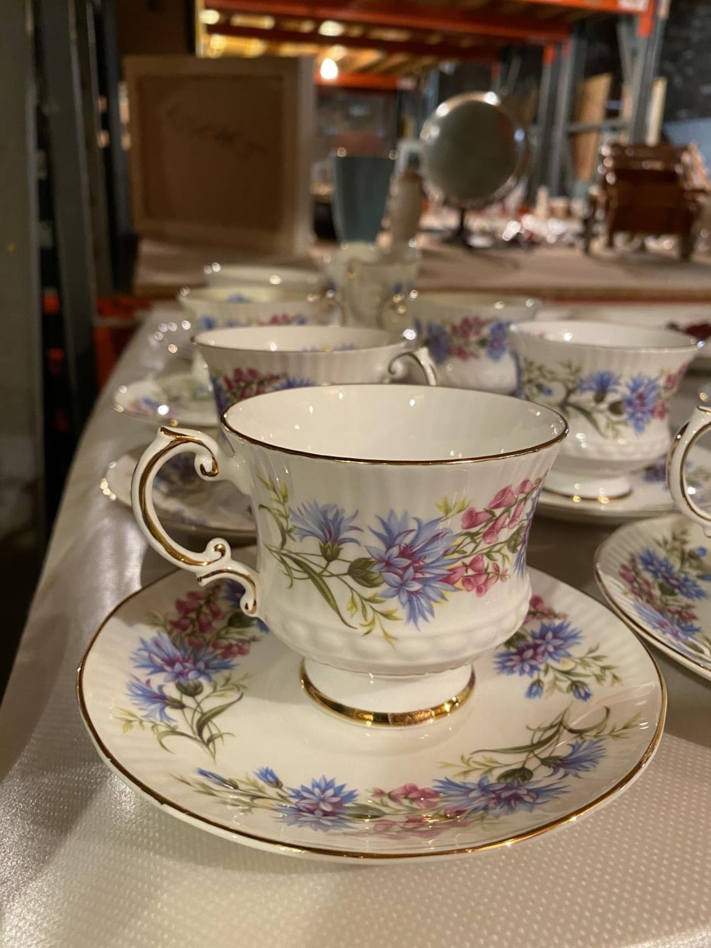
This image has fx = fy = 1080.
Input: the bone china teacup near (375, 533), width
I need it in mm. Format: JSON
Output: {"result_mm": 79}
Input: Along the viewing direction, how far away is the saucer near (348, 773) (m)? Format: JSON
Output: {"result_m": 0.245}
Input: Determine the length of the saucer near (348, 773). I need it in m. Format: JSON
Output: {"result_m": 0.134}
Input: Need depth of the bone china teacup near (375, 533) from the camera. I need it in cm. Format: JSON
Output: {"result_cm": 25.2}
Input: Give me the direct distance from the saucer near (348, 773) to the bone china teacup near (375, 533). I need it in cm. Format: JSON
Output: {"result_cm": 5.5}
